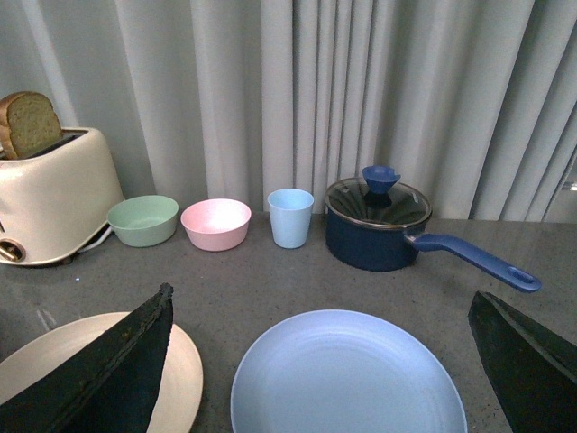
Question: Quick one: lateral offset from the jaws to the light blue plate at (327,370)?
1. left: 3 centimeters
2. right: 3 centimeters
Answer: 2

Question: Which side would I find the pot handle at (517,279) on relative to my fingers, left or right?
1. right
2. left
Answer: 1

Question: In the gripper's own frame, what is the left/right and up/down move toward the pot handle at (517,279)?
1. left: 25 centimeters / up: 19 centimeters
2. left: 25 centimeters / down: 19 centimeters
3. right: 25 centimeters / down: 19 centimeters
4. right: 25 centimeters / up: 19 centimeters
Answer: 3

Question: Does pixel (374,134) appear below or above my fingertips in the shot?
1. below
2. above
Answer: 2

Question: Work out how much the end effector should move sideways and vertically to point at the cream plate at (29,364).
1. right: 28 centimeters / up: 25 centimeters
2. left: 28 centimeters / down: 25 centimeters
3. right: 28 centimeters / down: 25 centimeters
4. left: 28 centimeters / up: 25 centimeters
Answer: 2

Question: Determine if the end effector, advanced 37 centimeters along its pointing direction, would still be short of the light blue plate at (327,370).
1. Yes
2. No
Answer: 2

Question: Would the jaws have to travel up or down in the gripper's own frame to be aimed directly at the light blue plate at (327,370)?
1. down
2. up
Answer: 1

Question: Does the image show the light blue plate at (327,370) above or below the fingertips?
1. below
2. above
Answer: 1

